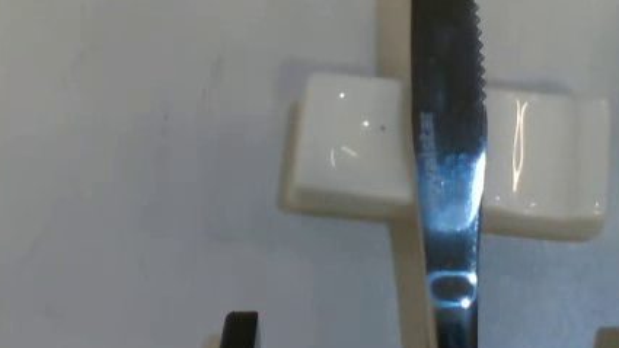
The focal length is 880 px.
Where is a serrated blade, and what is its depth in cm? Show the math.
Pixel: (450, 117)
Endpoints: (416, 153), (484, 152)
Size in the image = √((484 - 416)² + (153 - 152)²) = 68 px
Physical size ≈ 1.6 cm
Distance = focal length · physical size / size in the image = 880 · 1.6 / 68 = 20.7 cm
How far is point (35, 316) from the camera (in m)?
0.218
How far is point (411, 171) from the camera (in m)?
0.210
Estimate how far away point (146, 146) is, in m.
0.230
